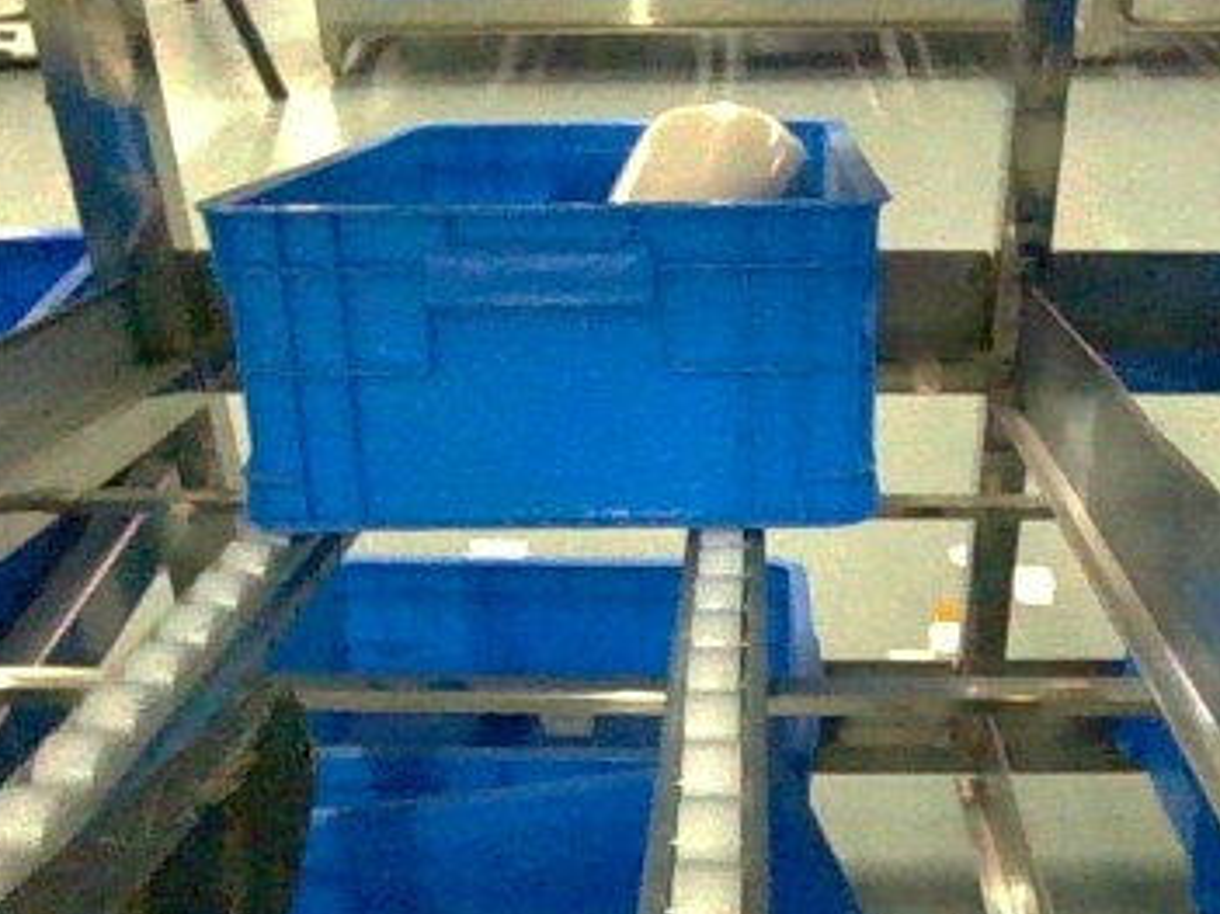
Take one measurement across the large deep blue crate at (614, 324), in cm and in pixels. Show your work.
True size ≈ 30.0 cm
Opposite edges: (239, 330), (875, 321)
Size in pixels = √((875 − 239)² + (330 − 321)²) = 636 px
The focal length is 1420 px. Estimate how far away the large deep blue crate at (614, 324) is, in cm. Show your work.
Distance = focal length × true size ÷ size in pixels = 1420 × 30.0 ÷ 636 = 67.0 cm
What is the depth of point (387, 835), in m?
0.88
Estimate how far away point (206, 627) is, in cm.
61.4
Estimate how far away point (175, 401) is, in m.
1.04
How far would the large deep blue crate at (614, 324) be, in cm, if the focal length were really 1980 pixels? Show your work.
Distance = focal length × true size ÷ size in pixels = 1980 × 30.0 ÷ 636 = 93.4 cm
